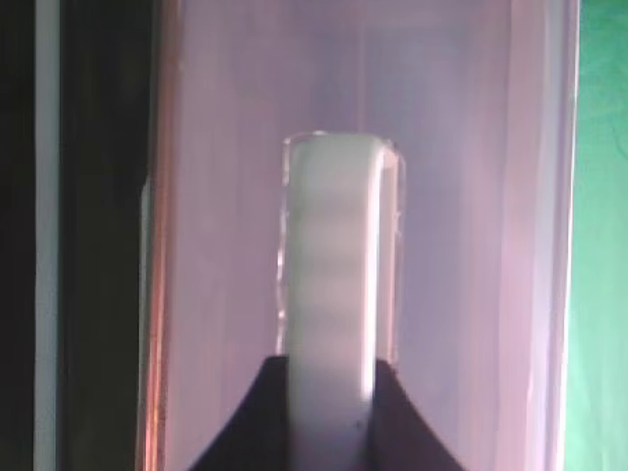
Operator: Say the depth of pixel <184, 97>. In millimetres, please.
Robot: 255
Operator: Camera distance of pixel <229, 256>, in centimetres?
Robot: 25.7
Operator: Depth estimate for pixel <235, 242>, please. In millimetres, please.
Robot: 257
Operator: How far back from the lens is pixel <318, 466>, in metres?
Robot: 0.096
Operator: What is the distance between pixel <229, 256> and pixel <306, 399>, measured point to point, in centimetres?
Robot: 16.5
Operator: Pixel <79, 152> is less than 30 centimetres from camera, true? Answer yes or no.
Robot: Yes
